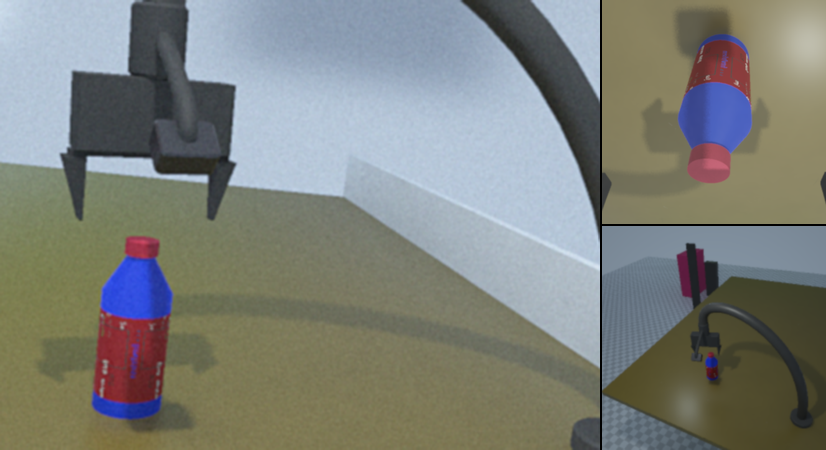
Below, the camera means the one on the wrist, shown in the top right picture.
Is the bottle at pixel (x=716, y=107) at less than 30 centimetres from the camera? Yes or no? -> yes
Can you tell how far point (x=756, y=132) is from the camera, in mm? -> 355
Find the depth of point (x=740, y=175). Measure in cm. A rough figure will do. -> 44
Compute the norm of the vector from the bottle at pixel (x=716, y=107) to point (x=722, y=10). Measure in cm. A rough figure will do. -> 12
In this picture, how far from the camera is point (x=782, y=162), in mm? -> 401
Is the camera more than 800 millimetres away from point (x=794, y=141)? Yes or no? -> no
